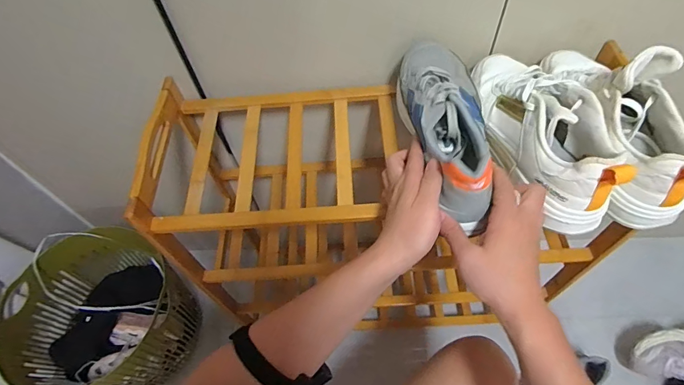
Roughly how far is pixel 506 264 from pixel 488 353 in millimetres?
229

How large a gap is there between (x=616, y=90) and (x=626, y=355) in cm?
81.0

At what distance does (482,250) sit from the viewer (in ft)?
1.294

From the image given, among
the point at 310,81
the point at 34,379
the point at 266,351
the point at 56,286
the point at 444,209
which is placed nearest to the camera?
the point at 266,351

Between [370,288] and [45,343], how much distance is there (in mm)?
893

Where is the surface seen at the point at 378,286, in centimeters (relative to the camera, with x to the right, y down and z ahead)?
(3.8, 9.8, 40.1)

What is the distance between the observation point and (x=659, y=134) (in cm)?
46.7

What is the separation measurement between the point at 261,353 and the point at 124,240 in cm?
76.2

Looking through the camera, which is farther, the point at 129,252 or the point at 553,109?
the point at 129,252

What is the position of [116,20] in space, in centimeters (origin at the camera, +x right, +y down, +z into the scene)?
(-62.6, -47.4, 108.8)

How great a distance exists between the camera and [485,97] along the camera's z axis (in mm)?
545

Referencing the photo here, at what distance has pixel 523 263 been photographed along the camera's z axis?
385mm

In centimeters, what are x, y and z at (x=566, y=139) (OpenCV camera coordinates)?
(28.3, -6.6, 49.4)

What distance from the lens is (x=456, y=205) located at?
43.2cm

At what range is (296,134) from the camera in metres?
0.599

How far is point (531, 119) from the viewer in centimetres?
45.6

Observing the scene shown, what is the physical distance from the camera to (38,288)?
881 millimetres

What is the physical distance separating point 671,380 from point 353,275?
3.184ft

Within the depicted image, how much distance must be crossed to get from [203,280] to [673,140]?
684mm

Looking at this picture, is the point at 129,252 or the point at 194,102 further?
the point at 129,252

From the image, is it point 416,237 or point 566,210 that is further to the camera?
point 566,210

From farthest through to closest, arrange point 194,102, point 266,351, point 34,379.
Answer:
point 34,379
point 194,102
point 266,351

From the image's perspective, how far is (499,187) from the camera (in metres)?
0.431
